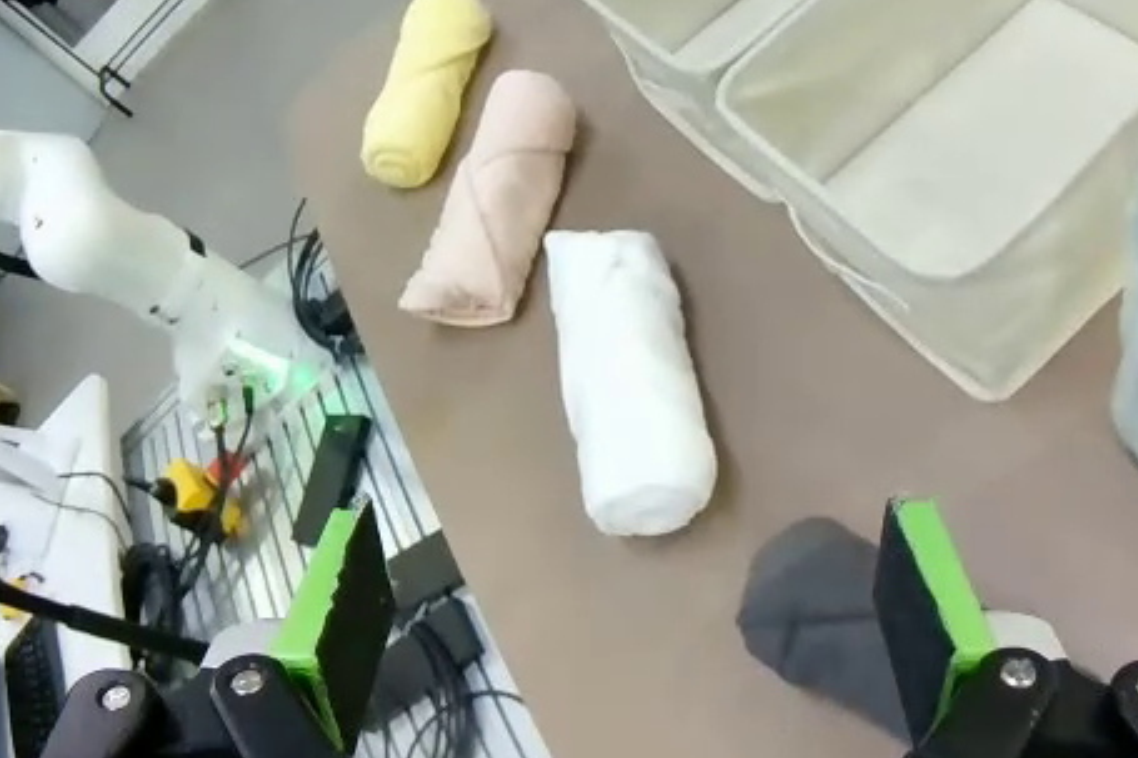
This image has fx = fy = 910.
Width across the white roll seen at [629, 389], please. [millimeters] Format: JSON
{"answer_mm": 83}

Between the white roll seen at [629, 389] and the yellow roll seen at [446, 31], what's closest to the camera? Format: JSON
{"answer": "white roll"}

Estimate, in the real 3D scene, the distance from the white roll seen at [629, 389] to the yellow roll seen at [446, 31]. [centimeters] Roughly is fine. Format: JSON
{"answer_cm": 50}

